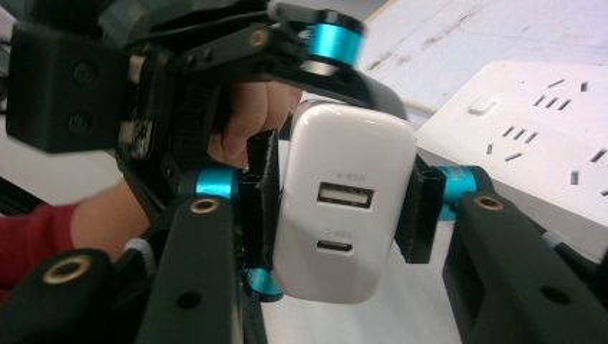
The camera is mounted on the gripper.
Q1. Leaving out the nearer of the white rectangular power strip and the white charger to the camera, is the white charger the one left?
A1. no

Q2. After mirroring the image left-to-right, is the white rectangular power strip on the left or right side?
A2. left

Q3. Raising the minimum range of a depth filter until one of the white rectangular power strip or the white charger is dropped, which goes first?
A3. the white charger

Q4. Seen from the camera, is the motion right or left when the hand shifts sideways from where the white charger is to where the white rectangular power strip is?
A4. right

